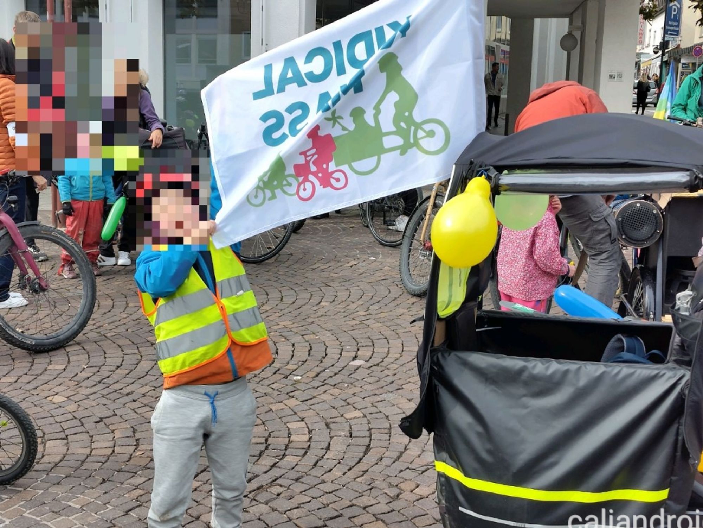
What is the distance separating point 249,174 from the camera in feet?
9.58

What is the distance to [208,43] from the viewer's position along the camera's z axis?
1199 cm

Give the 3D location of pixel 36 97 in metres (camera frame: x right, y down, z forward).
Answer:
(-2.09, -1.10, 5.33)

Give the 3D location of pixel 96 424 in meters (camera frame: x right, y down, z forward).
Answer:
(-1.43, 0.90, 4.52)

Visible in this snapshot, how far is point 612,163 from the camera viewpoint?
2619 mm

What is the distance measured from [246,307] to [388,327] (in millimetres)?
3340

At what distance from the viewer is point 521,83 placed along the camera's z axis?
70.1ft

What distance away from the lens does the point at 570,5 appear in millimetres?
16078

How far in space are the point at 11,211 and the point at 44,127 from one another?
1.70 m

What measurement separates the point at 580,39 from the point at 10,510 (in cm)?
1473

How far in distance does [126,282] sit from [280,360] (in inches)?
102

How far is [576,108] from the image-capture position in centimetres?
526

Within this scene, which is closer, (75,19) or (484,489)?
(484,489)

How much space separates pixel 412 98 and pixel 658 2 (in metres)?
42.1

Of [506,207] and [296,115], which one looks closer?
[296,115]

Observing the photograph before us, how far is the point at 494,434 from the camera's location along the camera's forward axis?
102 inches

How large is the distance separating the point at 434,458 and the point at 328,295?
4339 millimetres

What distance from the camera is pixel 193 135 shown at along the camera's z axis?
12.2m

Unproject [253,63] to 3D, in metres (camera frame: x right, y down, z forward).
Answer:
(-0.36, -0.74, 2.97)

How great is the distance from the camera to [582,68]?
50.2 feet

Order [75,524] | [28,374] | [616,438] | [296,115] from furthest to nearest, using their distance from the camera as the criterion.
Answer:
[28,374]
[75,524]
[296,115]
[616,438]

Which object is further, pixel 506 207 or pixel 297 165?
pixel 506 207

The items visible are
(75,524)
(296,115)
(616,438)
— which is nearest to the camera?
(616,438)
